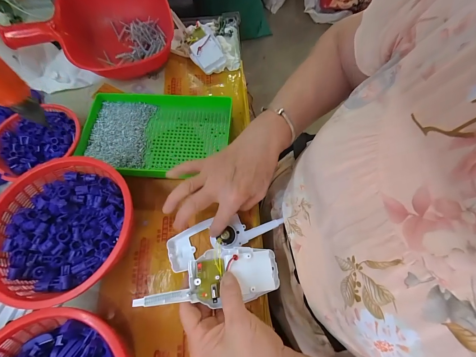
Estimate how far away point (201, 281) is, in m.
0.262
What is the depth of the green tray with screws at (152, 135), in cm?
38.8
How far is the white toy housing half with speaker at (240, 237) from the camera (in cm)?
33.1
